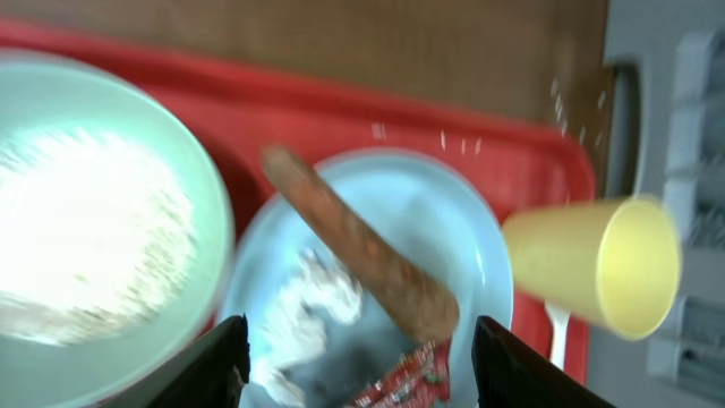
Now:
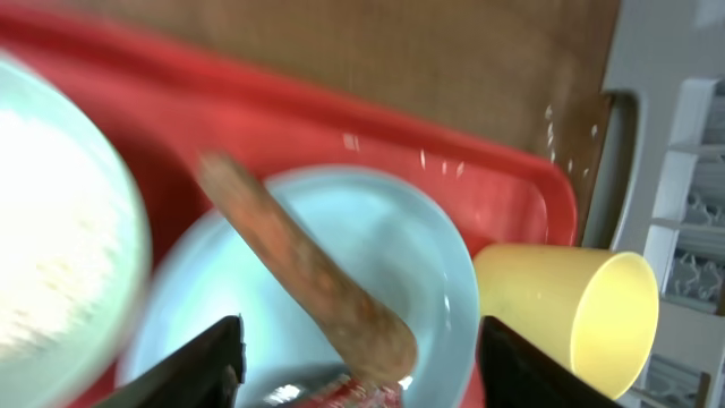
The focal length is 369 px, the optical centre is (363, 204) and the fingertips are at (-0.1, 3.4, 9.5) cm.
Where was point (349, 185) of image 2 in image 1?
[381, 166]
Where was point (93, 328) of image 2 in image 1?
[184, 300]
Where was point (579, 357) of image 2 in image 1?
[608, 301]
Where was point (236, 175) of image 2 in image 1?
[292, 161]
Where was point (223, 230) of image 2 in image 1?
[281, 213]
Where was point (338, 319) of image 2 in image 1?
[386, 280]
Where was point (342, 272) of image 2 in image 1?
[384, 241]
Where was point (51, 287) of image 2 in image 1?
[152, 269]
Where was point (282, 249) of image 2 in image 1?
[334, 222]
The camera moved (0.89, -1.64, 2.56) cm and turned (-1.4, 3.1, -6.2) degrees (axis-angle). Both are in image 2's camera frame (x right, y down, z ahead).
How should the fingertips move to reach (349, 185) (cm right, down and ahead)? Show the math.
In image 1: (381, 166)
Lens distortion: small
Without the rotation = (381, 166) rotated by (1.4, -3.1, 6.2) degrees = (366, 158)
Parallax in y = 158 - 185 = -27 px
Pixels from centre = 158 - 204 = -46 px
Depth = (focal length * move down - pixels from centre * move ahead) / parallax = (369 * (-1.64) - (-46) * 2.56) / (-27) = (-605.16 - (-117.76)) / (-27) = -487.4 / (-27) = 18.1 cm
Right of the camera = (x - centre x) * depth / focal length = (349 - 363) * 18.1 / 369 = -0.7 cm
Down from the camera = (y - centre y) * depth / focal length = (185 - 204) * 18.1 / 369 = -0.9 cm
From the fingertips = (right, down, depth) - fingertips = (-0.7, -0.9, 18.1) - (-0.1, 3.4, 9.5) = (-0.6, -4.3, 8.6) cm
Would closing now pinch that exact spot? no
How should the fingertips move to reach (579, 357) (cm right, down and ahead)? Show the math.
In image 1: (608, 301)
Lens distortion: small
Without the rotation = (608, 301) rotated by (1.4, -3.1, 6.2) degrees = (568, 312)
Parallax in y = 312 - 357 = -45 px
Pixels from centre = 312 - 204 = 108 px
Depth = (focal length * move down - pixels from centre * move ahead) / parallax = (369 * (-1.64) - 108 * 2.56) / (-45) = (-605.16 - 276.48) / (-45) = -881.64 / (-45) = 19.6 cm
Right of the camera = (x - centre x) * depth / focal length = (579 - 363) * 19.6 / 369 = 11.5 cm
Down from the camera = (y - centre y) * depth / focal length = (357 - 204) * 19.6 / 369 = 8.1 cm
From the fingertips = (right, down, depth) - fingertips = (11.5, 8.1, 19.6) - (-0.1, 3.4, 9.5) = (11.6, 4.7, 10.1) cm
Would closing now pinch that exact spot? no
